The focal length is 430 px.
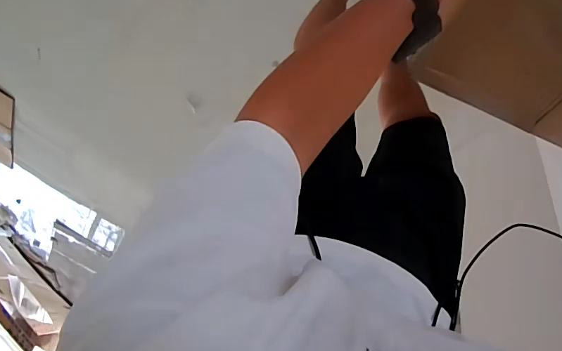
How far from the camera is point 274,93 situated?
1.132 feet

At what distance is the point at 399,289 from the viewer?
49.4 centimetres

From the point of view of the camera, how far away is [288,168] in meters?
0.30

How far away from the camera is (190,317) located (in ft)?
0.64

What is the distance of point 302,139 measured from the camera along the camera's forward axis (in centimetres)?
35.5

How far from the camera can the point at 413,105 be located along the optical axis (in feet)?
2.75
